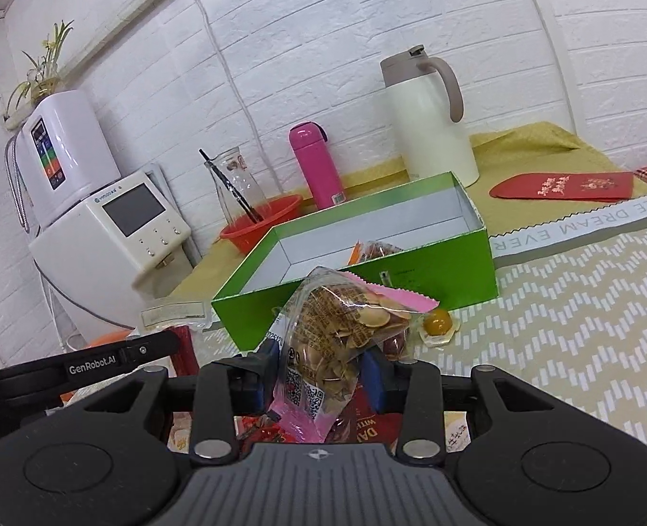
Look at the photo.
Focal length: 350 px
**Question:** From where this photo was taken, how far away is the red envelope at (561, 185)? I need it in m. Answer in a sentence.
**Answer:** The red envelope at (561, 185) sits 0.413 m from the camera.

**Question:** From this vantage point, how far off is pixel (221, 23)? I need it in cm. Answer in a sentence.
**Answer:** The distance from the camera to pixel (221, 23) is 62.3 cm.

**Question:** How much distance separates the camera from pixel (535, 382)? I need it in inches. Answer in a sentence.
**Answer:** Looking through the camera, pixel (535, 382) is about 7.6 in away.

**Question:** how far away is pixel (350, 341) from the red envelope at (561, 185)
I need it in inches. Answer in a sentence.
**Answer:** As the crow flies, the red envelope at (561, 185) to pixel (350, 341) is 18.0 in.

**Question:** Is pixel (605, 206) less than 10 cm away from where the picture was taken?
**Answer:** no

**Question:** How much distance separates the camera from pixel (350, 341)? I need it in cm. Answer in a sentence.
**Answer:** The camera is separated from pixel (350, 341) by 12.2 cm.

